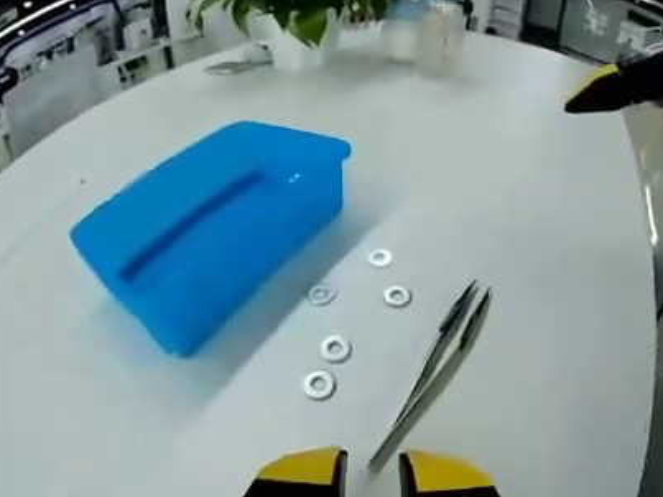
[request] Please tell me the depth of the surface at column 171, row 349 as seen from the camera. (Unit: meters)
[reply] About 0.167 meters
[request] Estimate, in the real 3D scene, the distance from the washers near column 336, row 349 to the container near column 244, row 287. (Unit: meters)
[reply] About 0.064 meters
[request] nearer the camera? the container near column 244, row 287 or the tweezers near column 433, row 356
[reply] The tweezers
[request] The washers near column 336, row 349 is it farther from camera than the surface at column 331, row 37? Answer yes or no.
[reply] No
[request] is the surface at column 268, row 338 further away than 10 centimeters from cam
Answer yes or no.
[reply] Yes
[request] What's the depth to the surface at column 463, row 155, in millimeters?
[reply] About 319 millimeters
